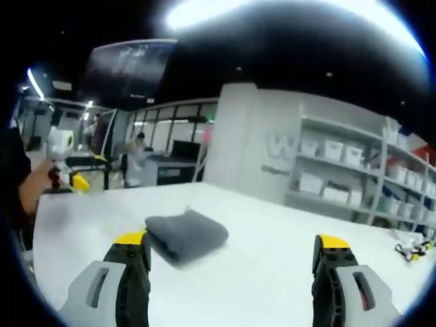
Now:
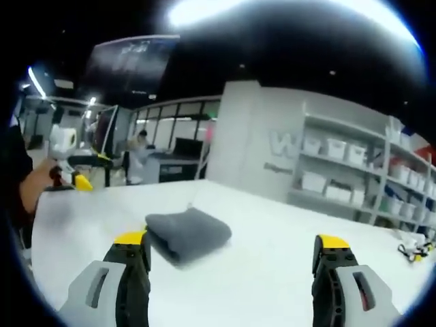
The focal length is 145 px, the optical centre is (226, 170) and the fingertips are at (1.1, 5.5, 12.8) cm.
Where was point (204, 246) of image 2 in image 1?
[202, 247]
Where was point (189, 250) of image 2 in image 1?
[188, 251]
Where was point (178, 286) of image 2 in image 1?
[177, 285]
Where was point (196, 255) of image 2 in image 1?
[194, 255]
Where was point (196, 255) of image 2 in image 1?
[194, 256]
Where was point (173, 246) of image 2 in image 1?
[172, 247]
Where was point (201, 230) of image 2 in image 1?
[199, 232]
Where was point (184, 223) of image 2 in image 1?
[182, 224]
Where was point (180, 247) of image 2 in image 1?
[179, 248]
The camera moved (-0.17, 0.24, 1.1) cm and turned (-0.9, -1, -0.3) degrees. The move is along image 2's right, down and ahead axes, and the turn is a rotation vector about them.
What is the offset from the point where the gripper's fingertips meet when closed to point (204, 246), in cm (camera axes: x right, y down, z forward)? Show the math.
Same point in image 1: (202, 247)
Lens distortion: too large to triangulate
Estimated depth ≈ 30.2 cm
Right of the camera ≈ -5.4 cm
Down from the camera ≈ 17.8 cm
Offset = (right, down, depth) - fingertips = (-5.4, 17.8, 30.2) - (1.1, 5.5, 12.8) = (-6.5, 12.3, 17.4) cm
Between the fingers? no
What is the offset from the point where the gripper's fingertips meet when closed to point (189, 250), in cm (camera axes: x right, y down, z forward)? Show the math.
Same point in image 1: (188, 251)
Lens distortion: too large to triangulate
Estimated depth ≈ 26.8 cm
Right of the camera ≈ -8.0 cm
Down from the camera ≈ 17.2 cm
Offset = (right, down, depth) - fingertips = (-8.0, 17.2, 26.8) - (1.1, 5.5, 12.8) = (-9.1, 11.7, 14.0) cm
Between the fingers? no
